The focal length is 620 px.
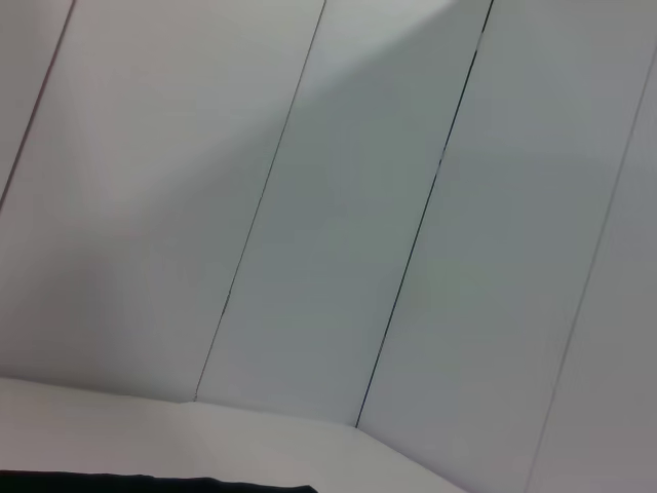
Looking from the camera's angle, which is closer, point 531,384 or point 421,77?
point 531,384

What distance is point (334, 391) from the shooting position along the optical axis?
4.224 ft

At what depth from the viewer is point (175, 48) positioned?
985 millimetres

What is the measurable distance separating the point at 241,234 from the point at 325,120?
27.2cm

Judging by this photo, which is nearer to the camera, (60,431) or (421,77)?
(60,431)

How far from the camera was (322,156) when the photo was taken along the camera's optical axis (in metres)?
1.180

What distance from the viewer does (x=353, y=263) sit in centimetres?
126.4

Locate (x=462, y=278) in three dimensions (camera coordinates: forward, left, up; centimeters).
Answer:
(123.9, -27.9, -5.5)

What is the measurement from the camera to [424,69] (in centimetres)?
129.4

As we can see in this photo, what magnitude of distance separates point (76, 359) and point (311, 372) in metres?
0.458

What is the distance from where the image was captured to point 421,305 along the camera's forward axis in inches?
50.94

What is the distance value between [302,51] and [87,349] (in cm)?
62.5

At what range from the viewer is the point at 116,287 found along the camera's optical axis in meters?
0.985

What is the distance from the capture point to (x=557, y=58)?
1.220m

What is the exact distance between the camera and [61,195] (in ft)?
3.007

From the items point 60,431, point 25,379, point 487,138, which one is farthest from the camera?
point 487,138

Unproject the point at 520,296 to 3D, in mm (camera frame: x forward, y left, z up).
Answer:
(1136, -360, -82)

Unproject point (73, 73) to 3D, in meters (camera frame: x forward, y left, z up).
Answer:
(0.903, 0.355, 0.254)

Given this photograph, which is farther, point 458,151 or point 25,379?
point 458,151

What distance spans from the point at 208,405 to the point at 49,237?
0.405 metres

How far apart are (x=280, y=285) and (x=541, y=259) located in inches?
18.70

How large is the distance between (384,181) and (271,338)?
0.393 metres

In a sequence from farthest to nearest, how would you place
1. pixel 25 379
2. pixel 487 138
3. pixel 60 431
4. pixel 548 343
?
pixel 487 138, pixel 548 343, pixel 25 379, pixel 60 431
